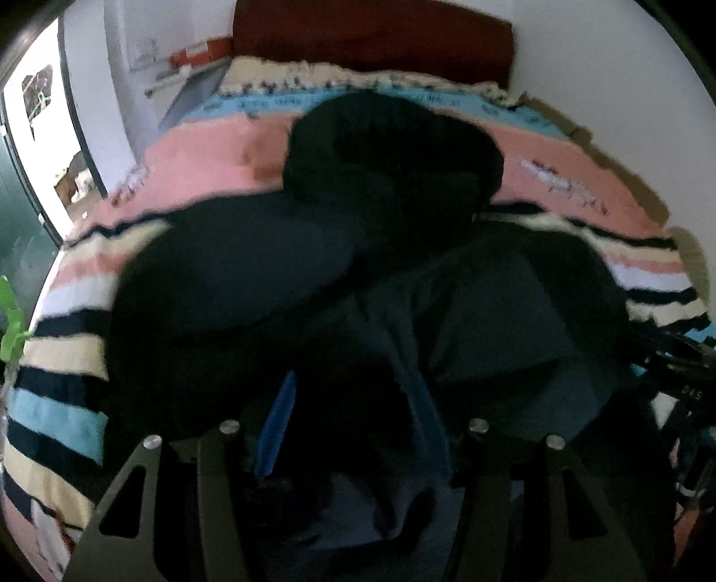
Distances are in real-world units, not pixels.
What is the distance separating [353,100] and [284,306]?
1.049 feet

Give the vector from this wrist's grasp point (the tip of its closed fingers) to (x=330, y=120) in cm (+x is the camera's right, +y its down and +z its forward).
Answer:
(-2.9, -25.4, 15.0)

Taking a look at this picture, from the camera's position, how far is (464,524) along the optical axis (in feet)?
0.137

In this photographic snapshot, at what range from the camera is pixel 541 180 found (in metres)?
0.483

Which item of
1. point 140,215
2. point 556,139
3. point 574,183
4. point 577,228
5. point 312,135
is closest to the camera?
point 312,135

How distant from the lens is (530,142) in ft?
2.121

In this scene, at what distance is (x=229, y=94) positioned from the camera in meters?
0.784

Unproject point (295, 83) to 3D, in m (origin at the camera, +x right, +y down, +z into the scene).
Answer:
(-0.242, -0.887, 0.840)

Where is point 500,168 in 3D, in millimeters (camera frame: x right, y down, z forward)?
(215, -196, 328)

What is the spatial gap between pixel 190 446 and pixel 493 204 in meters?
0.476

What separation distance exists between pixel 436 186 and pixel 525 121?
0.989 metres

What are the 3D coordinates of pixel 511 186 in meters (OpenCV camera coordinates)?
(0.302, -0.221, 0.434)

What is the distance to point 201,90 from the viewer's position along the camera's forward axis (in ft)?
2.808

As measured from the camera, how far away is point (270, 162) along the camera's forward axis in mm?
413

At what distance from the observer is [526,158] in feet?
1.830

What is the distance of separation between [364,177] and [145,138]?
119.1 cm

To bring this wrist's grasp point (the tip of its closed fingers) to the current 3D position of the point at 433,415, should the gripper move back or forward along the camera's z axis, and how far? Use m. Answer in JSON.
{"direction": "back", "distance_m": 0.049}

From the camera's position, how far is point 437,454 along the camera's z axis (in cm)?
7.0

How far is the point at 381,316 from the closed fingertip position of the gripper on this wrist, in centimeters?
5.0

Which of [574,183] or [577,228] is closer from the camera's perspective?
[577,228]

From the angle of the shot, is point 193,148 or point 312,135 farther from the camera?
point 193,148

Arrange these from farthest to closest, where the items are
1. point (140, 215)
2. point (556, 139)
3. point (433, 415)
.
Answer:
point (556, 139), point (140, 215), point (433, 415)

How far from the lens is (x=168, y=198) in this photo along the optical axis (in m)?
0.335

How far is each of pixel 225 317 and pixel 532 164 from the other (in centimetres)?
75.3

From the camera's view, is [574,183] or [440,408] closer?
[440,408]

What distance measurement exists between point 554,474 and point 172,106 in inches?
58.24

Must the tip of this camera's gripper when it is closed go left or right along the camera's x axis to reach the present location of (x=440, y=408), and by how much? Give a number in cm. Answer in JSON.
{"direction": "right", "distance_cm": 3.1}
